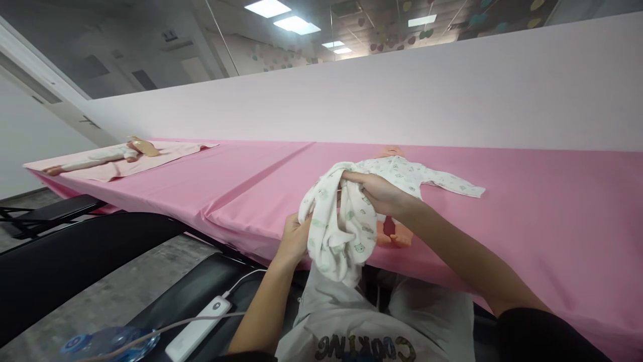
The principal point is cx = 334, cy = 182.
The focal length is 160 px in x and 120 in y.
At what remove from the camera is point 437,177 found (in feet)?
1.590

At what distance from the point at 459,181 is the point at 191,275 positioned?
1.046 meters

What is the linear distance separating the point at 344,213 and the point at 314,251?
0.079 meters

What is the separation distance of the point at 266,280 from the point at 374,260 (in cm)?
20.2

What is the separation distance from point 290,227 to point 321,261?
76 mm

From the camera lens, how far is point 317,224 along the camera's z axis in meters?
0.207

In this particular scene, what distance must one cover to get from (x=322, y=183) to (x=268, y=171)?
546 mm

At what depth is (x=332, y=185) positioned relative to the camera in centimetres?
20.4

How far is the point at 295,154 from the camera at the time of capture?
0.852 meters

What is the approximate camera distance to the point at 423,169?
51.0cm

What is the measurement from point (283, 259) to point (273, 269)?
25 mm

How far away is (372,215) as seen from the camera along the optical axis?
21.9 cm

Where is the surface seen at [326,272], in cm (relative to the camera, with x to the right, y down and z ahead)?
(-1.1, 17.2, 22.6)

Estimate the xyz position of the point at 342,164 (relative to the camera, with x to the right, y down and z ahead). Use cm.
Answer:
(1.3, -3.2, 22.2)

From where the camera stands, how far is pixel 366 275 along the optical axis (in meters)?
0.652

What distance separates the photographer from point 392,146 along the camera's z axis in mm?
587

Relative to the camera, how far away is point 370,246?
0.243 m

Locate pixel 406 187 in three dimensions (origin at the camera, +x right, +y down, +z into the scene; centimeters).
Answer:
(19.2, 2.1, 41.1)
